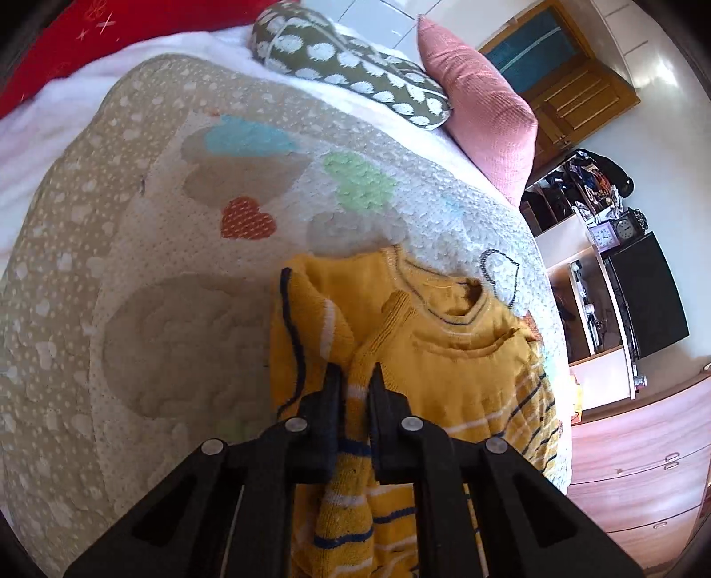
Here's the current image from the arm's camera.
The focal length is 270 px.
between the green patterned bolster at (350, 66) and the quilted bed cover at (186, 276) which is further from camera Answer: green patterned bolster
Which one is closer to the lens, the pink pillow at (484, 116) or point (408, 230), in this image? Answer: point (408, 230)
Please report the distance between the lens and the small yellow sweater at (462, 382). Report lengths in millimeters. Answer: 206
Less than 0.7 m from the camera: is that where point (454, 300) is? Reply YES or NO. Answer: YES
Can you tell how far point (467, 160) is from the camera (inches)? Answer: 22.3
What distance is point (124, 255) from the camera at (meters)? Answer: 0.126
